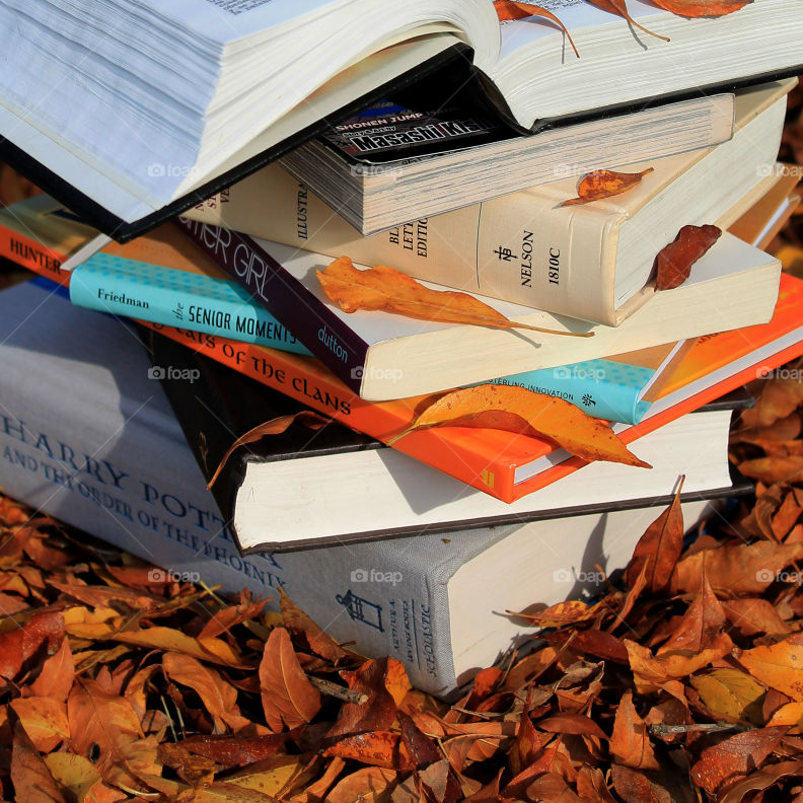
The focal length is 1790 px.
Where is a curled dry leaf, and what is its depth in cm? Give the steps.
Pixel: (412, 297)
Edge pixels: (316, 274), (591, 336)
Size in the image = sqrt((591 - 316)**2 + (336 - 274)**2) = 282 px
True size ~ 8.2 cm
Distance = focal length * true size / size in the image = 1790 * 8.2 / 282 = 52.0 cm
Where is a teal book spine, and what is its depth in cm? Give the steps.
Pixel: (176, 301)
Edge pixels: (72, 274), (308, 349)
Size in the image = sqrt((308 - 72)**2 + (349 - 274)**2) = 248 px
True size ~ 7.9 cm
Distance = focal length * true size / size in the image = 1790 * 7.9 / 248 = 57.0 cm
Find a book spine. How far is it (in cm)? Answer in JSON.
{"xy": [171, 508], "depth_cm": 59.0}
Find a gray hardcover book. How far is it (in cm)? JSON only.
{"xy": [160, 504], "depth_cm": 59.3}
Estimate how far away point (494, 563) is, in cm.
54.1
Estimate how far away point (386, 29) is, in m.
0.471
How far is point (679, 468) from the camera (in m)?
0.565
